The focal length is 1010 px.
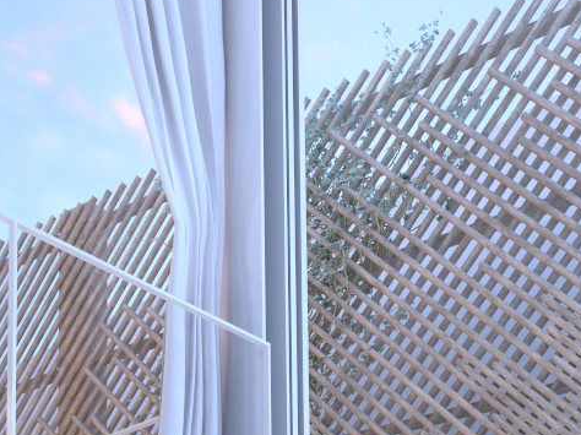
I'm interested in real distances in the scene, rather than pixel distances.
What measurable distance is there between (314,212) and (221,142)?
2337 millimetres

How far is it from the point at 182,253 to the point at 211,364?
258mm

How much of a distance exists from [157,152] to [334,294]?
2327 mm

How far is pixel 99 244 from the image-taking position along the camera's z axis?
619 centimetres

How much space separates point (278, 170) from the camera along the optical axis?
9.45 feet

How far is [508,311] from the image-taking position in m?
4.34

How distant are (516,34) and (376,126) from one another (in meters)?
0.70

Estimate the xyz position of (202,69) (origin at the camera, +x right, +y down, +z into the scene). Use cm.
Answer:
(-20, -32, 294)

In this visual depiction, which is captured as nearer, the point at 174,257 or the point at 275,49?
the point at 174,257

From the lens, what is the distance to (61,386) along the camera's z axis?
596cm

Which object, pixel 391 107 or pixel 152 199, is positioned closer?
pixel 391 107

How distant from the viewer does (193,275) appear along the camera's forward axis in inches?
105

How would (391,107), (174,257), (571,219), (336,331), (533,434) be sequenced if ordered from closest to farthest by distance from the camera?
(174,257) < (533,434) < (571,219) < (336,331) < (391,107)

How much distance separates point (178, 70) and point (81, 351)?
3.42 m

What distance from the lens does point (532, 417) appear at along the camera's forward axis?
4.06m

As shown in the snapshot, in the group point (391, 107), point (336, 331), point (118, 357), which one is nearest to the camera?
point (336, 331)

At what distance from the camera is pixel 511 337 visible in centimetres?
427

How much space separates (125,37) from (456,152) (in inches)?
92.0

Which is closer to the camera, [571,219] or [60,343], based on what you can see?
[571,219]

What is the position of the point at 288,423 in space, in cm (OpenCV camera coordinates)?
(-2, 45, 253)

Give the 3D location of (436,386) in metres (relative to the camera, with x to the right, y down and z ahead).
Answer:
(0.60, 0.63, 4.47)

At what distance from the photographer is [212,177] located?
2848 millimetres

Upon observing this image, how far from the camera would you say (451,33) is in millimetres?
5224
